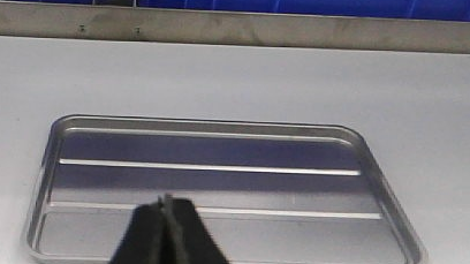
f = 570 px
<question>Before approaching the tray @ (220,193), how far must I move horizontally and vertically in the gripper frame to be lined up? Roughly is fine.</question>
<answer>Shift 0.04 metres to the right and 0.13 metres down.</answer>
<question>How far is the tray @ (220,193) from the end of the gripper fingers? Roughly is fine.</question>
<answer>The gap is 0.27 metres.</answer>
